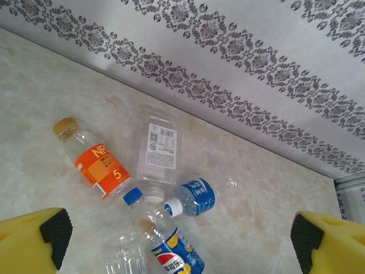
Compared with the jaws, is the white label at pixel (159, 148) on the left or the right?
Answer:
left
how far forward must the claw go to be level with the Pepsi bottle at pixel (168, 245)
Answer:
approx. 17.1 cm
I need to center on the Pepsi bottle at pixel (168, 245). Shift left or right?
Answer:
left
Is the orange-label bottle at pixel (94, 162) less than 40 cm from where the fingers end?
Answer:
yes
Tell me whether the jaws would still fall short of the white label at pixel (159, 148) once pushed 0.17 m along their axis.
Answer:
yes
